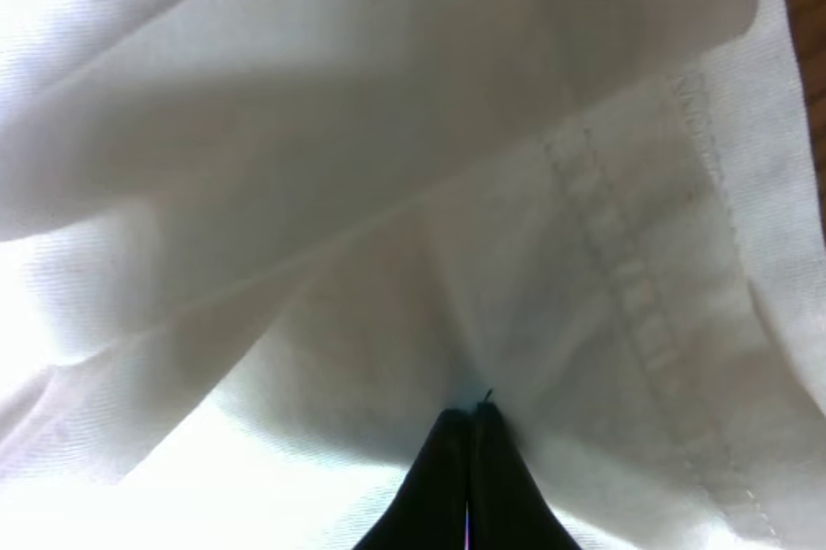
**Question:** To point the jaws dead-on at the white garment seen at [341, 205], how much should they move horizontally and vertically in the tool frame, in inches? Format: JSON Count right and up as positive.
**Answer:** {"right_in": -0.8, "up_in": 1.7}

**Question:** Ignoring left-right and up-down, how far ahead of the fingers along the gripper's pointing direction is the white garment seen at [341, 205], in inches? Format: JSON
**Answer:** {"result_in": 0.3}

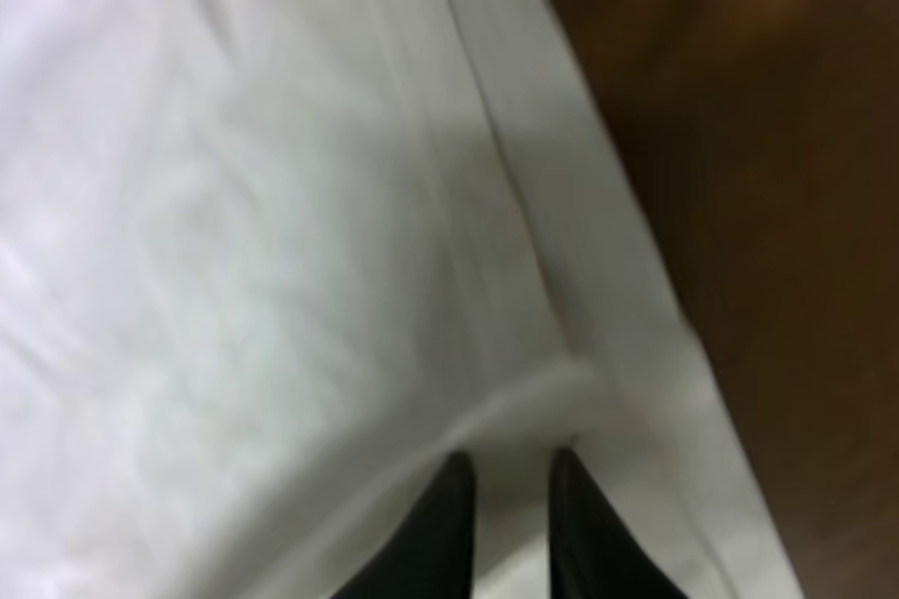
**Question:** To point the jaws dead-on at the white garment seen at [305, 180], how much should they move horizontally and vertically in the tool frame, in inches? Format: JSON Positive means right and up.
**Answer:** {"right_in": -2.1, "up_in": 1.6}

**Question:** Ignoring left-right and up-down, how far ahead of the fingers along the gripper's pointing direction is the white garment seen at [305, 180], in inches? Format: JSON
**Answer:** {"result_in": 2.5}

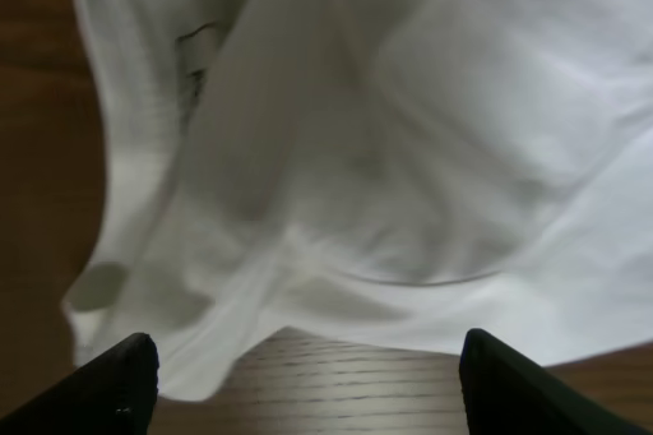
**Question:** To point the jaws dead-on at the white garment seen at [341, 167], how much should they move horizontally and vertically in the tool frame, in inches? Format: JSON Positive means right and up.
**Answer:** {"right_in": 0.6, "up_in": 0.7}

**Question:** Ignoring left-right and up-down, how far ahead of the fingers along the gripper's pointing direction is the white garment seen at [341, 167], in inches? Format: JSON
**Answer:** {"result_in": 2.9}

